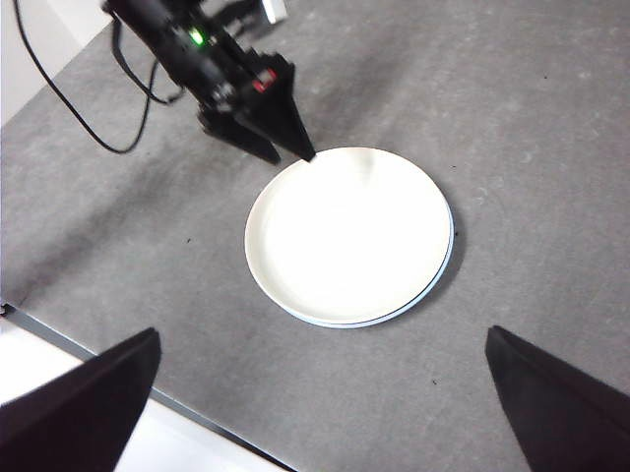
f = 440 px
Point (462, 47) and point (268, 339): which one is nearer to the camera?
=> point (268, 339)
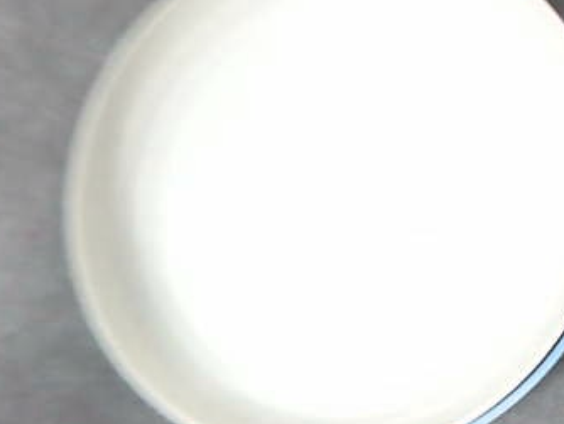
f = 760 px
Point (274, 331) and point (559, 239): which one is nearer to the camera?
=> point (559, 239)
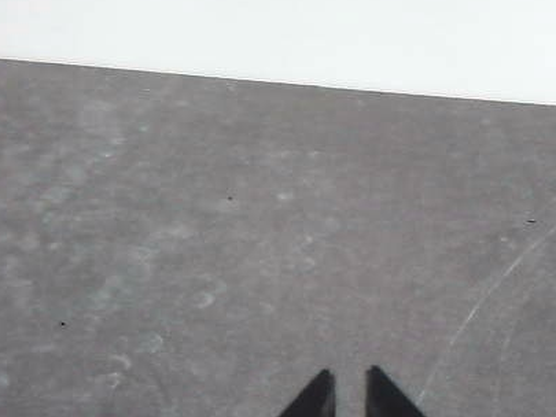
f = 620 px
Point (499, 316) and point (291, 189): which one is nearer to the camera?
=> point (499, 316)
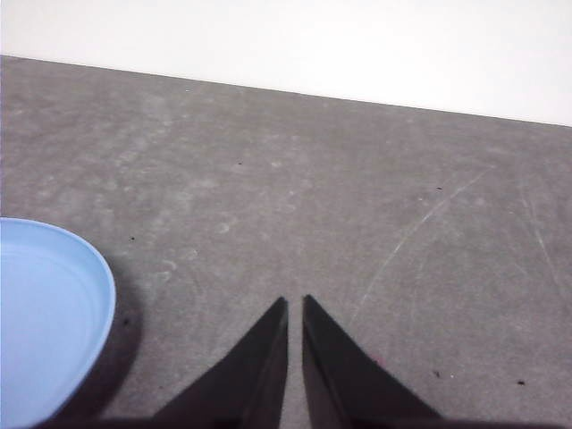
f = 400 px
Point (533, 403) and point (431, 262): which one is nearer to the camera?
=> point (533, 403)
